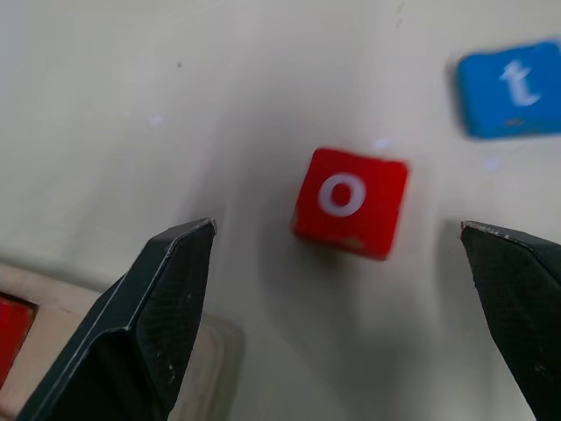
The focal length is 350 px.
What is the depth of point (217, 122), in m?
0.13
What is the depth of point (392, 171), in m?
0.10
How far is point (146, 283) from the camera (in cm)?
6.6
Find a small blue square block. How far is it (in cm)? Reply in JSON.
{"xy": [509, 87], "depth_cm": 10.6}
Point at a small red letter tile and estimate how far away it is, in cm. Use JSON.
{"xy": [351, 193], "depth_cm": 10.1}
